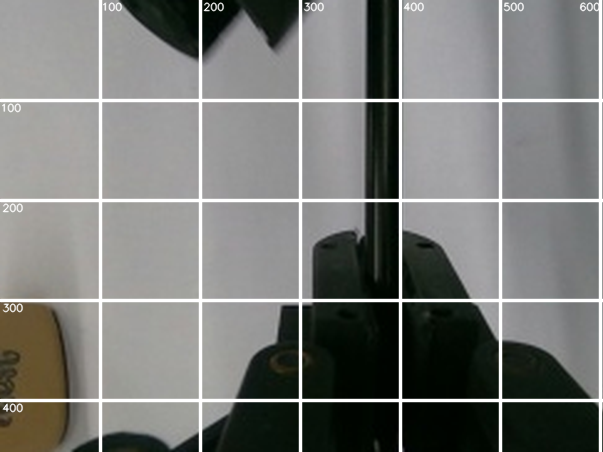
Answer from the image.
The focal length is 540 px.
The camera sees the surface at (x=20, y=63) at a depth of 11.8 inches.
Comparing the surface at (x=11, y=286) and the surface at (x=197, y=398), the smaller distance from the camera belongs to the surface at (x=197, y=398).
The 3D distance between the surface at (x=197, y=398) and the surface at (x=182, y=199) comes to 3.1 inches.
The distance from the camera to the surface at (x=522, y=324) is 5.6 inches.
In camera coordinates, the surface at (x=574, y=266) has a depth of 5.3 inches.
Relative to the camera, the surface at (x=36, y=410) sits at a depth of 9.6 inches.
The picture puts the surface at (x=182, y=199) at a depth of 8.7 inches.
